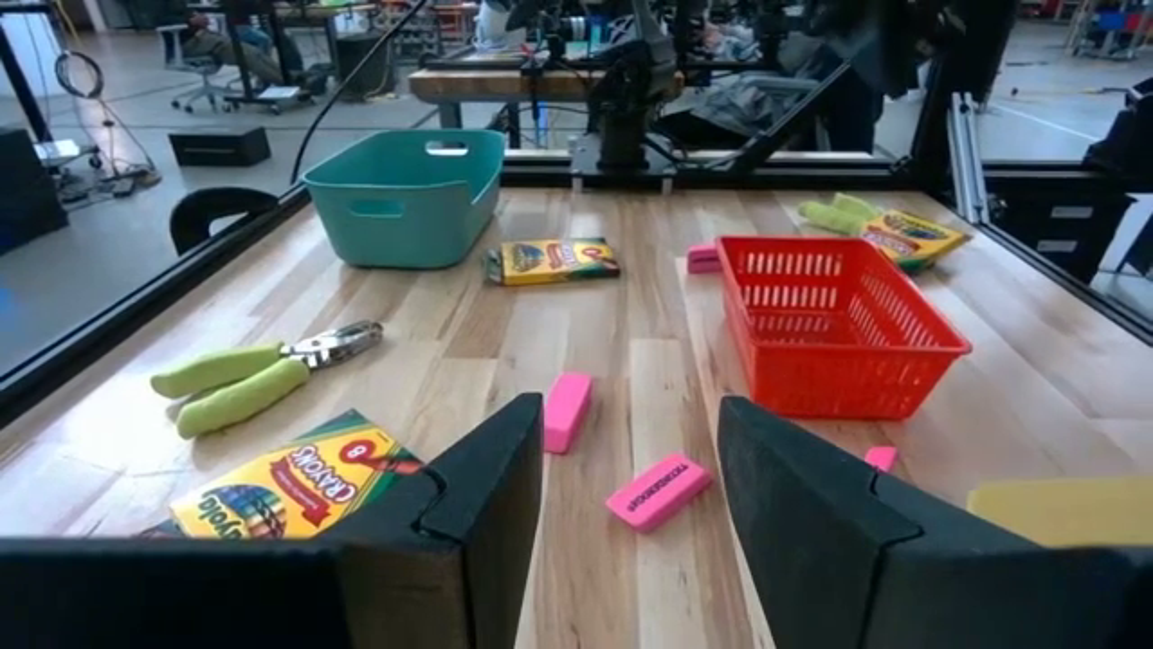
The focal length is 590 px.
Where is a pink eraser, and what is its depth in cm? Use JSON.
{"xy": [645, 502], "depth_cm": 29.3}
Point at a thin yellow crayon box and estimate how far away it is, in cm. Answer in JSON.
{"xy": [550, 260], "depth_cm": 54.7}
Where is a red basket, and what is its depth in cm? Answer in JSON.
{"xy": [847, 352], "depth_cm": 32.6}
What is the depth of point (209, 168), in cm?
324.3
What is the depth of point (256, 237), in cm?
63.8
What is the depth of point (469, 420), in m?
0.37
